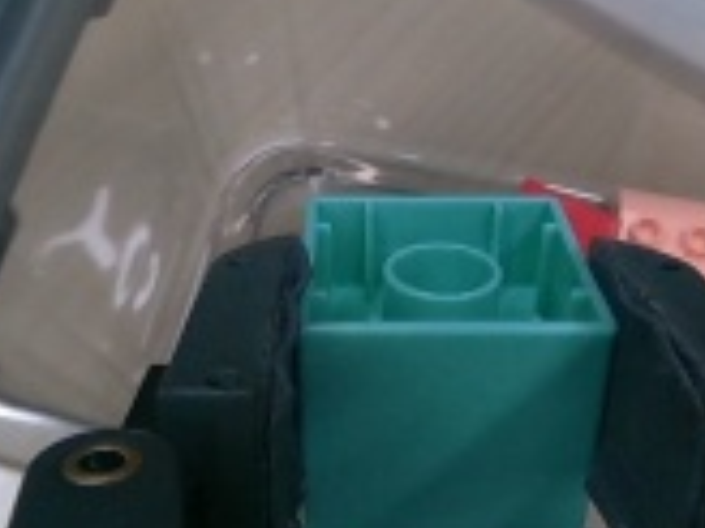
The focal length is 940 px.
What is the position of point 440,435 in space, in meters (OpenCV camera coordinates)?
(0.009, 0.018, 0.098)

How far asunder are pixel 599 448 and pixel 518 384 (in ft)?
0.037

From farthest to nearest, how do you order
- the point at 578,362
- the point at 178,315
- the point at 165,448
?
1. the point at 178,315
2. the point at 578,362
3. the point at 165,448

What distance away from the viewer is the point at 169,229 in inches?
11.56

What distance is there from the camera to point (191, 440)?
3.01 inches

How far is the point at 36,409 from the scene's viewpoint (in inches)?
6.34

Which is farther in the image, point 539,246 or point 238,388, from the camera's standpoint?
point 539,246

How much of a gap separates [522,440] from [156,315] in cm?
21.2

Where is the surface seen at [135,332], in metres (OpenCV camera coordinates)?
(-0.064, 0.020, 0.278)

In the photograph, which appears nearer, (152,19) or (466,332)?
(466,332)

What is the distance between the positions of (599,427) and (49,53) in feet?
0.514

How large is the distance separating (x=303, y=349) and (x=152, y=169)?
18.6 cm

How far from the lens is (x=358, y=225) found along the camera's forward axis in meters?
0.135

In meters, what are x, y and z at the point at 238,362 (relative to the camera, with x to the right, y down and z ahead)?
(-0.010, 0.009, 0.081)

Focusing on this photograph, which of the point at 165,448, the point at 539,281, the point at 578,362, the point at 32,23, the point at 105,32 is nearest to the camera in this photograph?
the point at 165,448

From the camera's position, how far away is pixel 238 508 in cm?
7.7

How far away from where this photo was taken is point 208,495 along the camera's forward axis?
0.253 ft

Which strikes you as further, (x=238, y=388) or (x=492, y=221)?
(x=492, y=221)

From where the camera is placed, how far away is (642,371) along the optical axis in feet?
0.286

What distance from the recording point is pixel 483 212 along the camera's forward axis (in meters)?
0.133

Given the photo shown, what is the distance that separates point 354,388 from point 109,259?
16.8cm

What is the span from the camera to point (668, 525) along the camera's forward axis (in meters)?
0.080

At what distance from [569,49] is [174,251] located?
137mm
